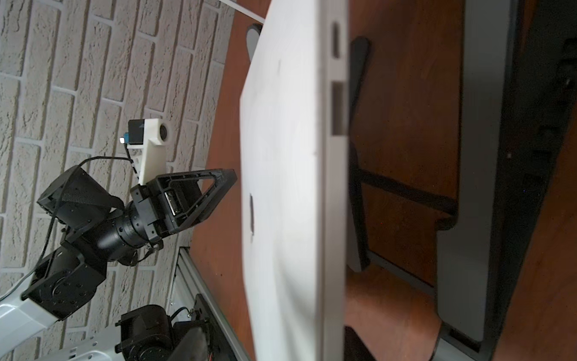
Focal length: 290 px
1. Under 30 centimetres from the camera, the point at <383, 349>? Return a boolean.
True
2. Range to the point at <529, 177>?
18.3 centimetres.
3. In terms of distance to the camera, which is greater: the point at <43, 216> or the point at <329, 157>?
The point at <43, 216>.
